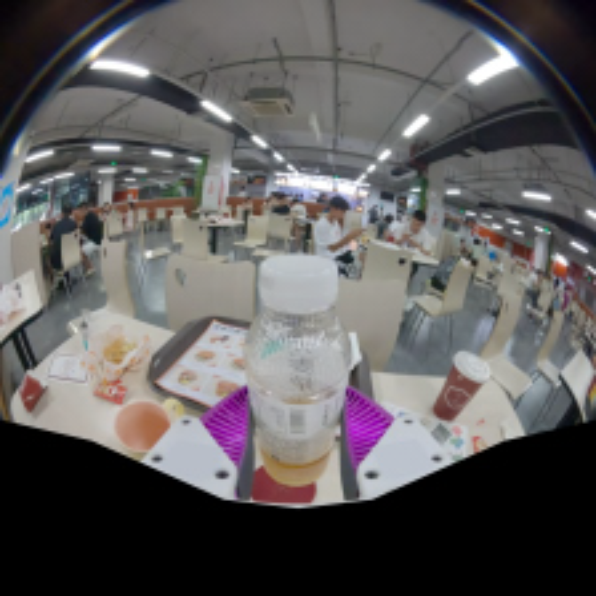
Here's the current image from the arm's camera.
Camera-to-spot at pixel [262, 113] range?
351.7 centimetres
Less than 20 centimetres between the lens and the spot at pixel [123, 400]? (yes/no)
no
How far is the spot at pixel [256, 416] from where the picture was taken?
11.0 centimetres
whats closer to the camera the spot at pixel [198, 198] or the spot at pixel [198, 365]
the spot at pixel [198, 365]
